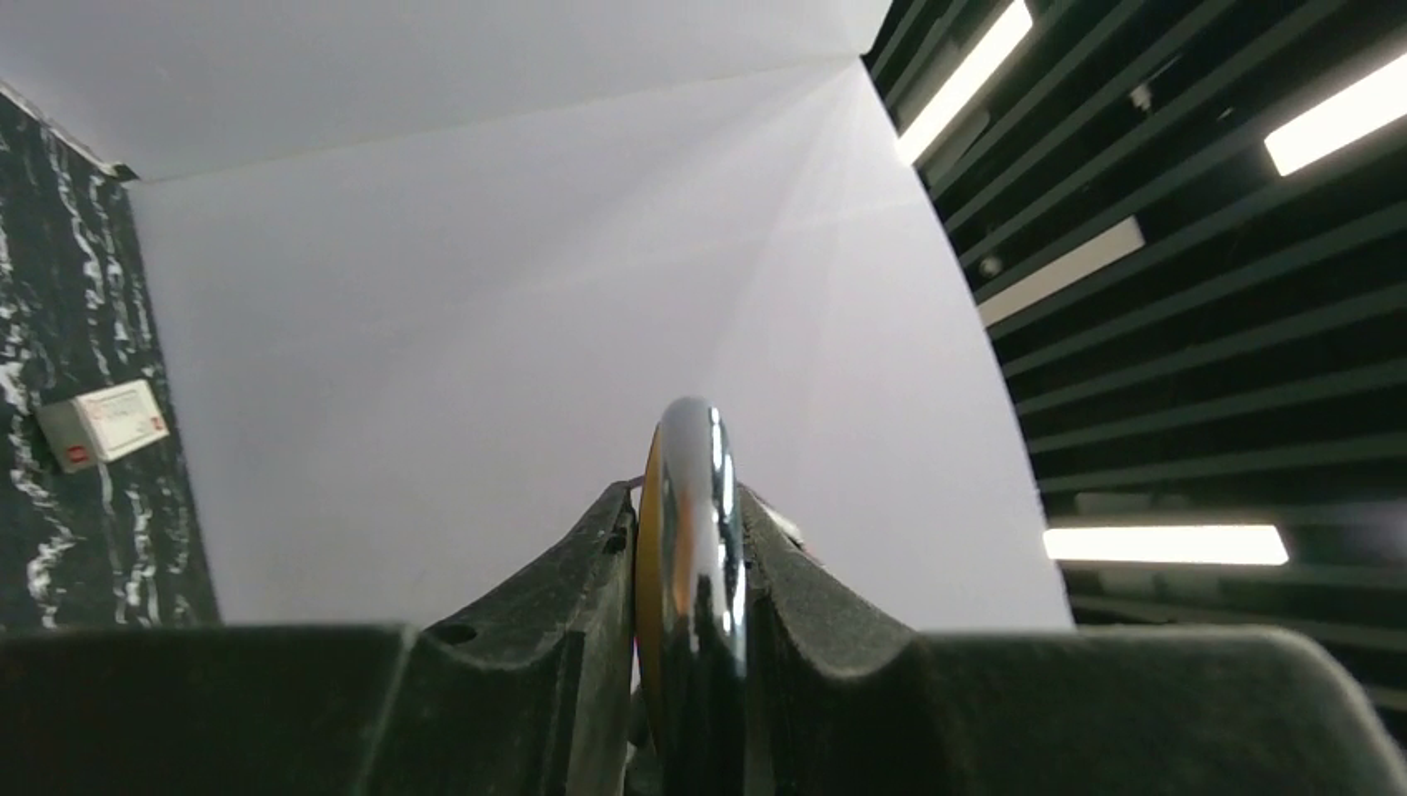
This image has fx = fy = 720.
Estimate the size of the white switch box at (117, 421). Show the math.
True size ≈ 10.3 cm
Edge pixels: (48, 442), (159, 409)
Apparent size = √((159 − 48)² + (442 − 409)²) = 116 px
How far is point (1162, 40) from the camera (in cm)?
194.2
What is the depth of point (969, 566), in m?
0.892
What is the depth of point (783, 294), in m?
0.926
